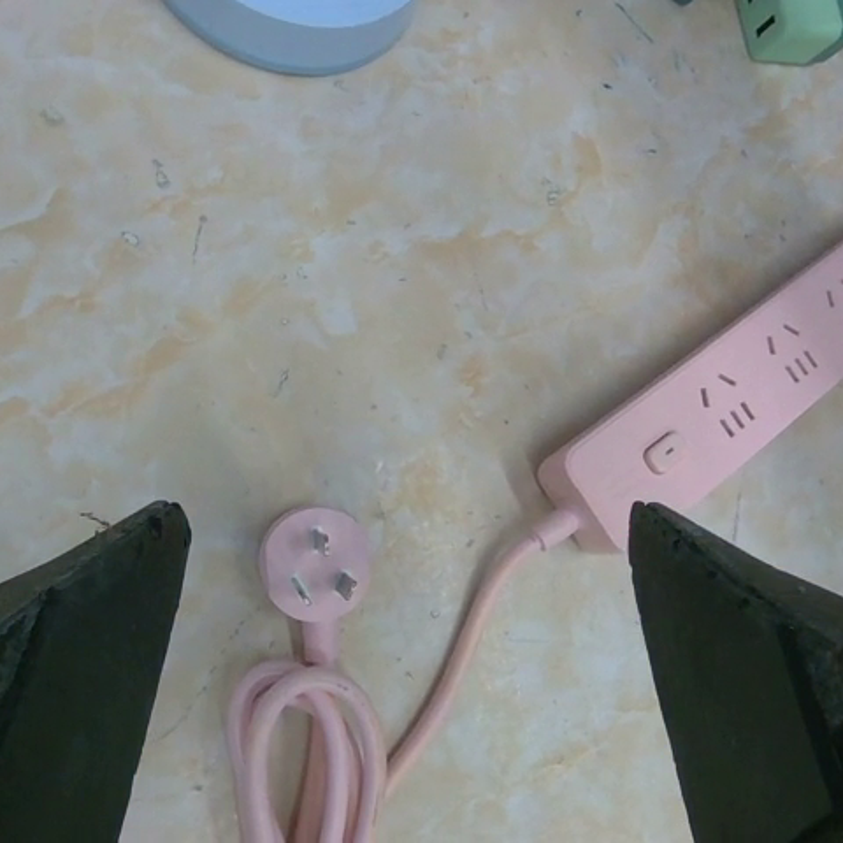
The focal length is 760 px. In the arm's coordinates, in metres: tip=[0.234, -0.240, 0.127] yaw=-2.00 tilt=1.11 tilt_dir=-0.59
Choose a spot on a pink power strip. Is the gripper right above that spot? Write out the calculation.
Pink power strip: at (680, 438)
Where the gripper would land: (307, 543)
Error right in the image ≈ 0.133 m
Error up in the image ≈ 0.040 m
Image right, in the arm's axes = (cos(yaw), sin(yaw)) = (cos(-2.00), sin(-2.00)) = (-0.416, -0.909)
Image up, in the arm's axes = (-sin(yaw), cos(yaw)) = (0.909, -0.416)
Move = error right × image right + error up × image up = 0.133 × (-0.416, -0.909) + 0.040 × (0.909, -0.416) = (-0.019, -0.138) m
Target = tip + move = (0.234, -0.240) + (-0.019, -0.138) = (0.215, -0.378) m
Length of the move = √((-0.019)² + (-0.138)²) = 0.139 m
Lined up (within 0.02 m)? 0.139 ≥ 0.02, so no
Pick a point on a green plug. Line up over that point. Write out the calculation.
Green plug: at (778, 43)
Where the gripper would land: (307, 543)
Error right in the image ≈ 0.212 m
Error up in the image ≈ 0.234 m
Image right, in the arm's axes = (cos(yaw), sin(yaw)) = (cos(-2.00), sin(-2.00)) = (-0.416, -0.909)
Image up, in the arm's axes = (-sin(yaw), cos(yaw)) = (0.909, -0.416)
Move = error right × image right + error up × image up = 0.212 × (-0.416, -0.909) + 0.234 × (0.909, -0.416) = (0.125, -0.290) m
Target = tip + move = (0.234, -0.240) + (0.125, -0.290) = (0.359, -0.530) m
Length of the move = √(0.125² + (-0.290)²) = 0.316 m
Lined up already (within 0.02 m)? 0.316 ≥ 0.02, so no
